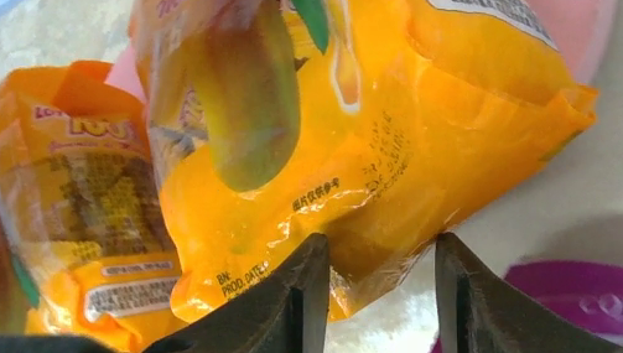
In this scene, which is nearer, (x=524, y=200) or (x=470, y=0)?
(x=470, y=0)

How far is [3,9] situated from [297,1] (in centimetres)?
49.4

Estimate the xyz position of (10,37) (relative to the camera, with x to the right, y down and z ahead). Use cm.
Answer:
(-25.3, -11.8, 49.7)

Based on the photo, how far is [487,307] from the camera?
87 millimetres

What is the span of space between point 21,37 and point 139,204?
31.7 centimetres

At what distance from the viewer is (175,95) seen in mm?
188

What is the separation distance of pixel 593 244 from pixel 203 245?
12.7 cm

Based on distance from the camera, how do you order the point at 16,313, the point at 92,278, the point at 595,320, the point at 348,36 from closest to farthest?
1. the point at 348,36
2. the point at 595,320
3. the point at 92,278
4. the point at 16,313

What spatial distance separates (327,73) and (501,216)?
94mm

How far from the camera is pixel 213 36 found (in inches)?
6.98

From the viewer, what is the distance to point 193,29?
185 mm

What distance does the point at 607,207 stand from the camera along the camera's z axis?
168 millimetres

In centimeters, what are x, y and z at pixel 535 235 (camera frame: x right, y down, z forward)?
(8.0, 2.1, 18.3)

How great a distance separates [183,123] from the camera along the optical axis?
18.3 centimetres

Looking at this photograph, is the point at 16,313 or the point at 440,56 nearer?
the point at 440,56

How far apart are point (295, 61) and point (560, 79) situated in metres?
0.070

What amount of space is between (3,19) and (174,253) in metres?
0.382

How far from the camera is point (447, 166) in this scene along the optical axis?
0.383ft

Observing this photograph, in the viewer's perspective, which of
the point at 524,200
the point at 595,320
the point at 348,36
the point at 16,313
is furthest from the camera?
the point at 16,313

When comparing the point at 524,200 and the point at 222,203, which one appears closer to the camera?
the point at 222,203

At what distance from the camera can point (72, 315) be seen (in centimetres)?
22.1

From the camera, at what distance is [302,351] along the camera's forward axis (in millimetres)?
96

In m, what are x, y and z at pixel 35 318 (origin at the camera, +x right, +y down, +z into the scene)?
(-0.122, 0.064, 0.256)
